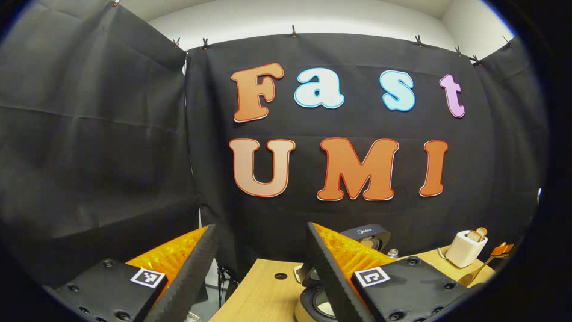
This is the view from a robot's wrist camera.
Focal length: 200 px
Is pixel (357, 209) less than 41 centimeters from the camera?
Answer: no
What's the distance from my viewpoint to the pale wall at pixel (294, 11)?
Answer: Around 87.6 centimeters.
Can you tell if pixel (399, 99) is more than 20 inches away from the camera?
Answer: yes
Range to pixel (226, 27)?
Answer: Its depth is about 92.1 centimeters.
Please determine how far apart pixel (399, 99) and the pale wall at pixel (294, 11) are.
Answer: The distance is about 88.8 centimeters.
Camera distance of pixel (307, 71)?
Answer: The depth is 83.8 centimeters.
